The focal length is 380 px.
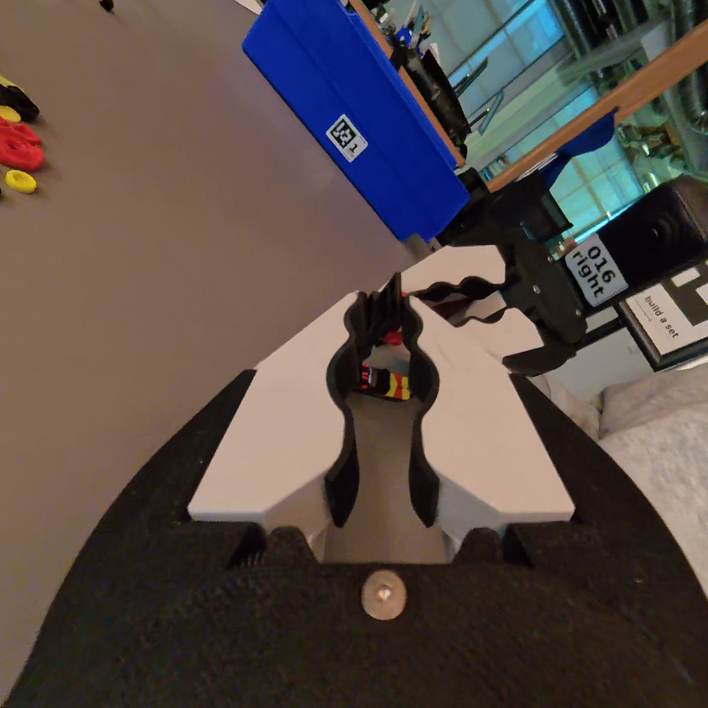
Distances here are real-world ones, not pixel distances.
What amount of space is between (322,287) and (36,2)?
0.658 feet

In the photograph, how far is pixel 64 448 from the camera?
0.119 metres

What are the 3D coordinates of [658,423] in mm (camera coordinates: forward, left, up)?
(249, -214, -48)

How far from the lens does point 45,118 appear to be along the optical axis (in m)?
0.169

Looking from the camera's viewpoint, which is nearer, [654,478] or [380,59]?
[654,478]

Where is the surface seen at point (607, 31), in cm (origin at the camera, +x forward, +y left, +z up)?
(399.2, -298.7, 378.9)

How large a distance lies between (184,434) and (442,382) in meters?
0.057

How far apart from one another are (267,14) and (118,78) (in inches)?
9.13

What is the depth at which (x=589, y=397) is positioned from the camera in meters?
2.007

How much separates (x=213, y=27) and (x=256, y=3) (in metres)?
0.229

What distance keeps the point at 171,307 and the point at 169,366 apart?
30 millimetres

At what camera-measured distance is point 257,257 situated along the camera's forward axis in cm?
23.4

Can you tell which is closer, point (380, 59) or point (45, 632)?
point (45, 632)

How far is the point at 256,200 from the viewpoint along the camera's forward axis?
0.868 ft

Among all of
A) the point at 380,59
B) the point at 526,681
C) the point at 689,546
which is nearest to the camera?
the point at 526,681

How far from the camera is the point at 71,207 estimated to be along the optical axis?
0.519ft

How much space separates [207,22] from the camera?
0.354m

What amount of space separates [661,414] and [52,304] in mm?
354

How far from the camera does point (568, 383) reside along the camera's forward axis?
210.5 cm

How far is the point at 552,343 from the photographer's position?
20.6cm

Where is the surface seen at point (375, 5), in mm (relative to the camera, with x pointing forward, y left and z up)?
(3285, -211, 3164)

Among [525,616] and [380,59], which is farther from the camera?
[380,59]

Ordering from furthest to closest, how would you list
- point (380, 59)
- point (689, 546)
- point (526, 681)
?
point (380, 59), point (689, 546), point (526, 681)
